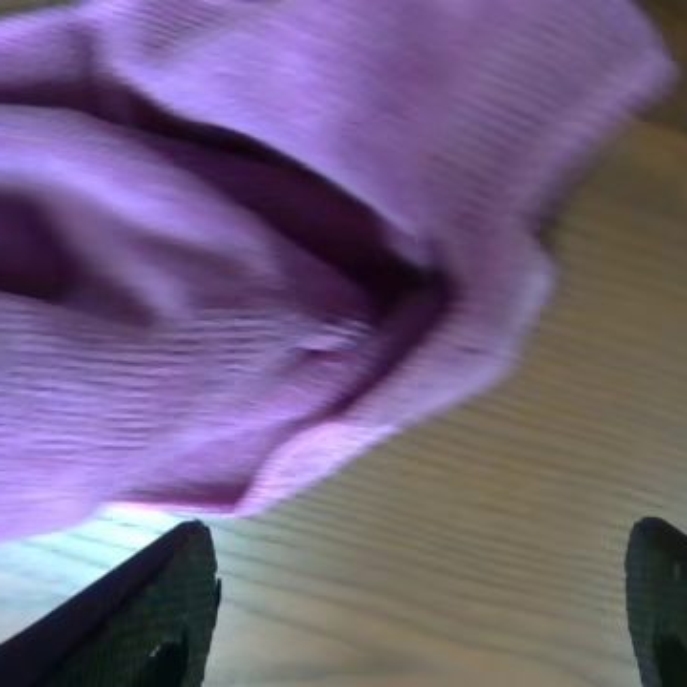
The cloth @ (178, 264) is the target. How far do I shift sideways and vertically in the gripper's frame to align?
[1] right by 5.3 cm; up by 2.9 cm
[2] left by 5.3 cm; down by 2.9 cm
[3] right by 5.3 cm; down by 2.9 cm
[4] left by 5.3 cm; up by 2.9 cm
4
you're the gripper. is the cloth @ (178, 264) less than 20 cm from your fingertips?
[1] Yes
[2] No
1
